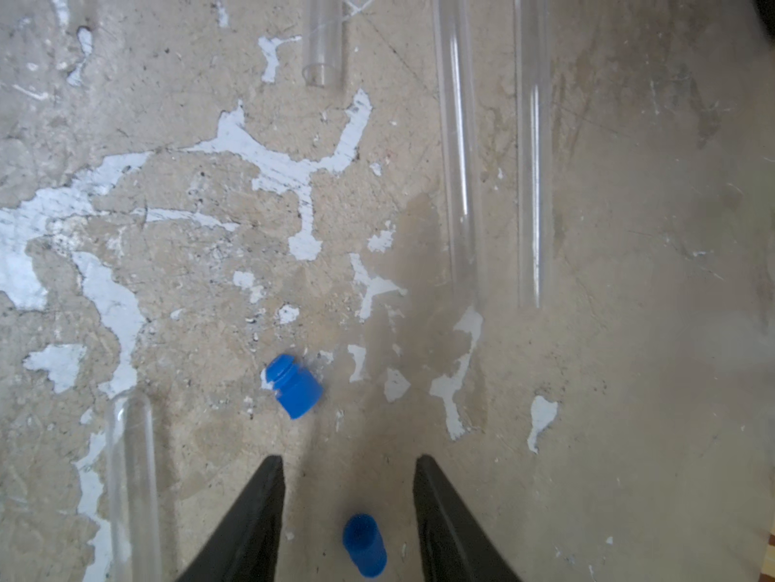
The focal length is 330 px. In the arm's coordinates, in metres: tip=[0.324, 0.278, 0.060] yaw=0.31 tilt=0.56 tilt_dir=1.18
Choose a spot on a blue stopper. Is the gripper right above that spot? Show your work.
Blue stopper: at (364, 544)
Where the gripper would land: (307, 410)
Error right in the picture ≈ 0.023 m
Error up in the picture ≈ -0.053 m
Picture right, in the arm's axes = (cos(yaw), sin(yaw)) = (cos(0.31), sin(0.31)) = (0.952, 0.305)
Picture up, in the arm's axes = (-sin(yaw), cos(yaw)) = (-0.305, 0.952)
Move = error right * picture right + error up * picture up = 0.023 * (0.952, 0.305) + (-0.053) * (-0.305, 0.952) = (0.038, -0.043) m
New position = tip + move = (0.324, 0.278) + (0.038, -0.043) = (0.362, 0.235) m
Distance to move = sqrt(0.038^2 + (-0.043)^2) = 0.057 m
Lined up (within 0.02 m)? 0.057 >= 0.02, so no
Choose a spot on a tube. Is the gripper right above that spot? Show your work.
Tube: at (131, 457)
Where the gripper would land: (307, 410)
Error right in the picture ≈ -0.064 m
Error up in the picture ≈ -0.006 m
Picture right, in the arm's axes = (cos(yaw), sin(yaw)) = (cos(0.31), sin(0.31)) = (0.952, 0.305)
Picture up, in the arm's axes = (-sin(yaw), cos(yaw)) = (-0.305, 0.952)
Move = error right * picture right + error up * picture up = -0.064 * (0.952, 0.305) + (-0.006) * (-0.305, 0.952) = (-0.059, -0.025) m
New position = tip + move = (0.324, 0.278) + (-0.059, -0.025) = (0.265, 0.253) m
Distance to move = sqrt((-0.059)^2 + (-0.025)^2) = 0.064 m
Lined up (within 0.02 m)? 0.064 >= 0.02, so no
